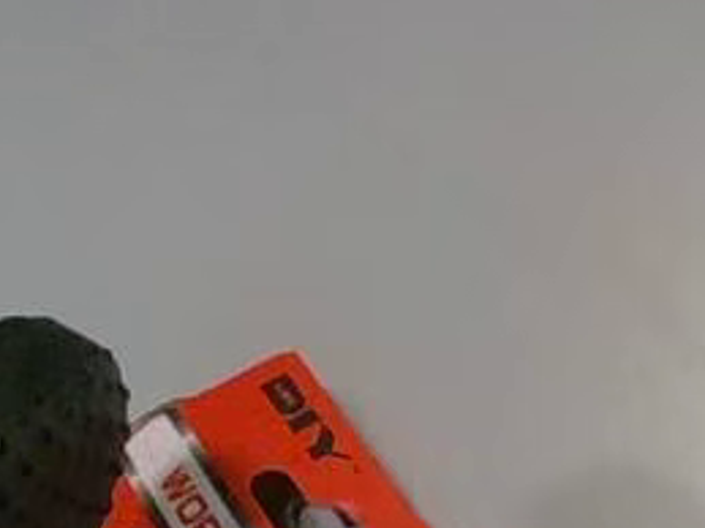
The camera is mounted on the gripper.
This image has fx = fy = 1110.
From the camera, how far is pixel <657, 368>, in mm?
140 millimetres
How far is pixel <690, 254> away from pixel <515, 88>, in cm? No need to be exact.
5 centimetres
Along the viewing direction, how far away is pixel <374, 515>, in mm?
115 millimetres
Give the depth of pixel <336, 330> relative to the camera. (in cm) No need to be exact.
15 centimetres
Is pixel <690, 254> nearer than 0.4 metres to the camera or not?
yep
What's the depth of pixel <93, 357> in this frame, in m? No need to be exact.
0.09 metres
